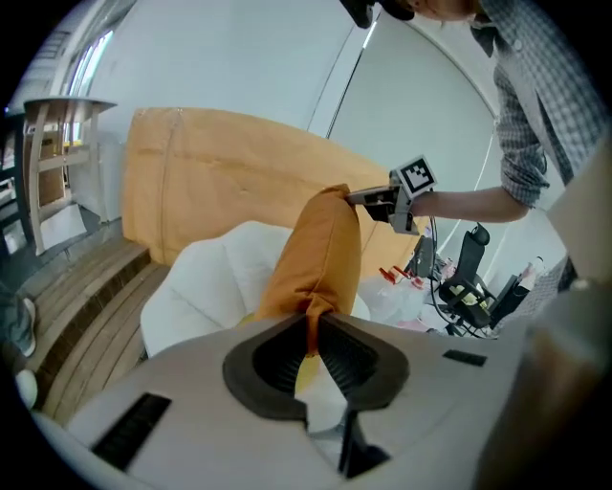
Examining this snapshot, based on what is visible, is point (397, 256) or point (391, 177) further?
point (397, 256)

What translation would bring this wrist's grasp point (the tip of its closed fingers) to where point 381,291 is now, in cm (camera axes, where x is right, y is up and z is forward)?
(40.9, -22.2, 63.7)

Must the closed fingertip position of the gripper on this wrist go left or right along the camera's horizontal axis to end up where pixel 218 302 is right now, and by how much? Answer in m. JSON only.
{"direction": "left", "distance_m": 0.307}

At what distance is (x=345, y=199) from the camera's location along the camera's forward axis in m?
0.331

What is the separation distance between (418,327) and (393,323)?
0.229m

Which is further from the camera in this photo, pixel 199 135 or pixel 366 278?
pixel 366 278

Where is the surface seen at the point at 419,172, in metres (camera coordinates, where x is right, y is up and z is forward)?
(0.211, 0.133, 0.216)

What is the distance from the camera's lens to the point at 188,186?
1.904ft

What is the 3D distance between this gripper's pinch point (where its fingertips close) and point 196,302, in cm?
47.4

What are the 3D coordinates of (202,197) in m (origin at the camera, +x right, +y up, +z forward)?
(-0.534, 0.230, 0.618)

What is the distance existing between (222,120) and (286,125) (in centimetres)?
30.6

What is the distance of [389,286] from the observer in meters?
0.742

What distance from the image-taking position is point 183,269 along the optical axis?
388 millimetres

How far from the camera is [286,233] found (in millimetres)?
682

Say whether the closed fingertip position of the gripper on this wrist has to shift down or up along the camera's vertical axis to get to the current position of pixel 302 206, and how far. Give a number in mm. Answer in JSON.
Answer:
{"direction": "up", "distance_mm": 240}

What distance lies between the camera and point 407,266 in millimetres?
1110

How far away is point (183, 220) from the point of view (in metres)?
0.639

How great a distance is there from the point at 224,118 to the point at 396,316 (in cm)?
141.8

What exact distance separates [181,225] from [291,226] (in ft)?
2.045

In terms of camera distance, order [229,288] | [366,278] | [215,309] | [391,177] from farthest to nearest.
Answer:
[366,278], [229,288], [215,309], [391,177]

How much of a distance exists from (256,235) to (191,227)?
0.421m

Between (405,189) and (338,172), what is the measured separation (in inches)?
19.18

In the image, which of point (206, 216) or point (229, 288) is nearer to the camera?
point (229, 288)

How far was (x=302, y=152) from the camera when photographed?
60.2cm

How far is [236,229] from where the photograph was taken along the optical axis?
1.949ft

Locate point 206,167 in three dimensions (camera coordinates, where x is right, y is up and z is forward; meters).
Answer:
(-0.491, 0.364, 0.566)

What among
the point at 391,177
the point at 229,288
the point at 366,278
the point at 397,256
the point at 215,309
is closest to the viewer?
the point at 391,177
